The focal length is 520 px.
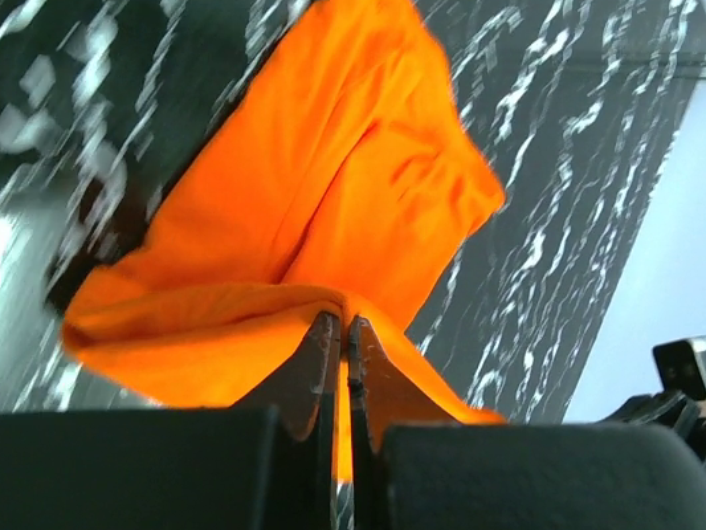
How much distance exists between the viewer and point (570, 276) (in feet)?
1.934

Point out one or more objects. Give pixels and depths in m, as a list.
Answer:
- cloth (325, 190): 0.297 m

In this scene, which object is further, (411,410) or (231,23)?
(231,23)

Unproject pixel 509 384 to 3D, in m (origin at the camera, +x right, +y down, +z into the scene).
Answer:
(0.173, 0.132, 0.570)

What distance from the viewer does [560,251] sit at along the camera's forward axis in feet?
1.817

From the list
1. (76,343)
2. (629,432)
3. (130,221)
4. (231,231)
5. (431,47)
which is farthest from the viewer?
(431,47)

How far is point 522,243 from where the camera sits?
0.495 m

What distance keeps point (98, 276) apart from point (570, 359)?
1.973 ft

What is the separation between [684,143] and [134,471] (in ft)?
2.777

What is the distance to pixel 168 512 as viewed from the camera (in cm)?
2.9

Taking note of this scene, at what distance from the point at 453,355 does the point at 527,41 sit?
27.3 cm

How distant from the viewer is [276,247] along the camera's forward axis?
28.5 cm

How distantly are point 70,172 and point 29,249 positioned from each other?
3.7 cm

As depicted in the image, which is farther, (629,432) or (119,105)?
(119,105)

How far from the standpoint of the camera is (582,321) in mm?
654

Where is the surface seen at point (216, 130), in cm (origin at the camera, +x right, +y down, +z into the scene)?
(-6.9, -6.8, 25.8)

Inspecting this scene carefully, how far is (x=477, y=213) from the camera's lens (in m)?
0.388

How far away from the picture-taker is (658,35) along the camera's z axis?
55.6 cm
